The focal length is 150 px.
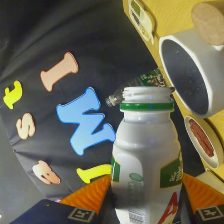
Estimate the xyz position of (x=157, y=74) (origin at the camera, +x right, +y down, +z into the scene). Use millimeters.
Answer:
(106, -105, 338)

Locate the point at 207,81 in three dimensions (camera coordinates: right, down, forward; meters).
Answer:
(0.050, -0.020, 0.066)

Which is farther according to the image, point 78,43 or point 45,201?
point 78,43

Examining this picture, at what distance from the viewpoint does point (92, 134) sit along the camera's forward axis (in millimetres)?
855

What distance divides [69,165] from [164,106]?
0.989 meters

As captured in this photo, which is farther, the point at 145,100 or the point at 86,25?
the point at 86,25

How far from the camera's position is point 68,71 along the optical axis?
0.877 m

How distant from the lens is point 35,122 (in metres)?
0.979

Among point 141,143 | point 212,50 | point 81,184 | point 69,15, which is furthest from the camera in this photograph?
point 81,184

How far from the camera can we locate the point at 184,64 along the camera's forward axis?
11.4 cm

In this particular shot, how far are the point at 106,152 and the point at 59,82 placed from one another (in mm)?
572

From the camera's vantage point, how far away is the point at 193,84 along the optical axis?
0.372 ft

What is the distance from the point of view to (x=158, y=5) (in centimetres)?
24.7

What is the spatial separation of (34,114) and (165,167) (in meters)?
1.078

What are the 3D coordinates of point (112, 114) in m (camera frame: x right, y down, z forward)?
(0.000, 0.013, 0.814)

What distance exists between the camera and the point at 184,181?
0.105m

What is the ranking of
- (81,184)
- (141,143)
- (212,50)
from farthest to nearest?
(81,184) → (141,143) → (212,50)

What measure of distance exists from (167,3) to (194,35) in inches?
10.17

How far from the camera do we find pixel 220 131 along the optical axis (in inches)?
10.53

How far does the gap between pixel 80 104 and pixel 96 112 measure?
0.118 metres

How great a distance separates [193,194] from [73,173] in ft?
3.250

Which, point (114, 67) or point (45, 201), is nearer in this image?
point (45, 201)

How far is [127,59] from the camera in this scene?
0.776 meters
